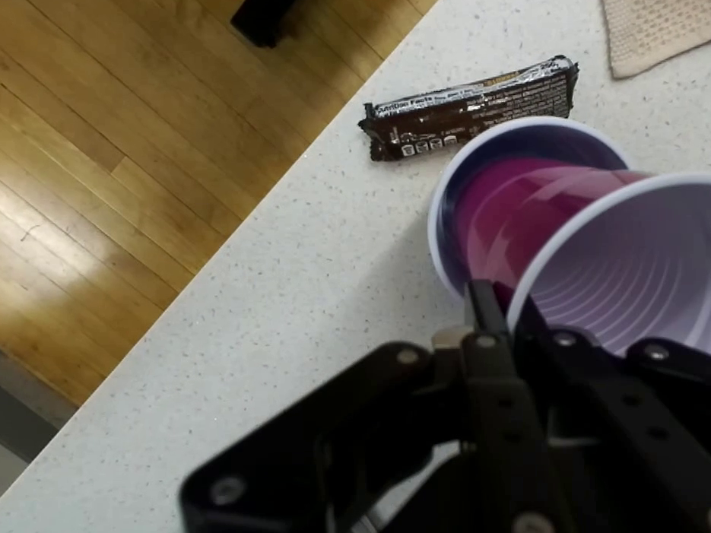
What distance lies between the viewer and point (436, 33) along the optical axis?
32.5 centimetres

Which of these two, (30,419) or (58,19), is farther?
(30,419)

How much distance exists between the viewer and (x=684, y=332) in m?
0.194

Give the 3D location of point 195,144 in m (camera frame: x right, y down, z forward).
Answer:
(-0.325, -0.248, 1.161)

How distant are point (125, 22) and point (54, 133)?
0.274 metres

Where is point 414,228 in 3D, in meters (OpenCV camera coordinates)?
(0.039, -0.025, 0.361)

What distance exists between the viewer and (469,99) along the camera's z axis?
0.313 metres

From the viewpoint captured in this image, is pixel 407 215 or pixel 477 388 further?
pixel 407 215

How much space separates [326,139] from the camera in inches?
13.64

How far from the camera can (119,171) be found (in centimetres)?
119.3

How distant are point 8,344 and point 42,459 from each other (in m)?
1.065

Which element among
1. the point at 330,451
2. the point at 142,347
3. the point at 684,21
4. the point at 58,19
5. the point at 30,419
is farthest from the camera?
the point at 30,419

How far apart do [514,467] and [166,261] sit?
1237mm

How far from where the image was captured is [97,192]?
1211 millimetres

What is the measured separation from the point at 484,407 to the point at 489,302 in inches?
2.23

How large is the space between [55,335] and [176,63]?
67.7cm

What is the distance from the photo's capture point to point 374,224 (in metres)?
0.362

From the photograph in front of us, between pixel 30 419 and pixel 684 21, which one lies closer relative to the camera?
pixel 684 21

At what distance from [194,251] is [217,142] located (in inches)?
9.44

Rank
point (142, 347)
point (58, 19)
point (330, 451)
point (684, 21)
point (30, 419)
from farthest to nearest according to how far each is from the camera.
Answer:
point (30, 419)
point (58, 19)
point (142, 347)
point (684, 21)
point (330, 451)

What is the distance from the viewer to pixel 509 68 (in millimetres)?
328

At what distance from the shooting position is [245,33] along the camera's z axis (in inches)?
40.96

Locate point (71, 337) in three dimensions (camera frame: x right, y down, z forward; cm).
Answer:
(-64.2, 16.3, 131.7)
